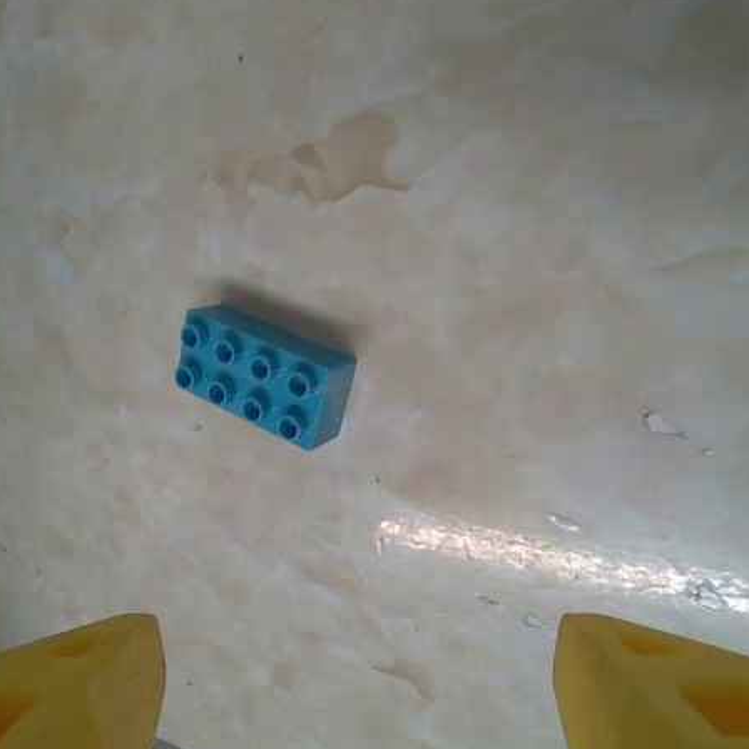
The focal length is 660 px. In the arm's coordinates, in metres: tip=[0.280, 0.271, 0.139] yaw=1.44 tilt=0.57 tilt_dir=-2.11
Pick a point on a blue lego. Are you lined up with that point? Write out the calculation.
Blue lego: at (275, 378)
Where the gripper would land: (568, 426)
Error right in the image: about -0.095 m
Error up in the image: about 0.010 m
Image right, in the arm's axes = (cos(yaw), sin(yaw)) = (cos(1.44), sin(1.44)) = (0.130, 0.991)
Image up, in the arm's axes = (-sin(yaw), cos(yaw)) = (-0.991, 0.130)
Move = error right * image right + error up * image up = -0.095 * (0.130, 0.991) + 0.010 * (-0.991, 0.130) = (-0.022, -0.093) m
Goal = tip + move = (0.280, 0.271) + (-0.022, -0.093) = (0.258, 0.178) m
Distance to move = sqrt((-0.022)^2 + (-0.093)^2) = 0.096 m
Lined up (within 0.02 m)? 0.096 >= 0.02, so no
